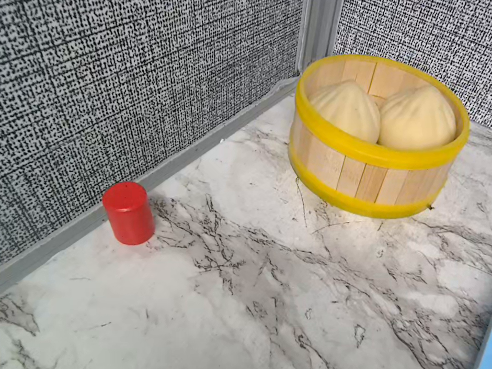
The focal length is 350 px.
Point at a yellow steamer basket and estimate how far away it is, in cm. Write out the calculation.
Location: (369, 179)
Opposite edges: (296, 111), (452, 163)
Apparent size = sqrt((452 - 296)^2 + (163 - 111)^2) = 164 px
Physical size: about 13.9 cm
Depth = focal length * physical size / apparent size = 350 * 13.9 / 164 = 29.7 cm
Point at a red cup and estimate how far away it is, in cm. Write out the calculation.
Location: (125, 199)
Opposite edges: (109, 220), (149, 206)
Apparent size = sqrt((149 - 109)^2 + (220 - 206)^2) = 42 px
Physical size: about 2.9 cm
Depth = focal length * physical size / apparent size = 350 * 2.9 / 42 = 24.2 cm
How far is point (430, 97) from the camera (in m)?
0.313
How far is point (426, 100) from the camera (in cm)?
31.2
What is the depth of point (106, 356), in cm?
21.7
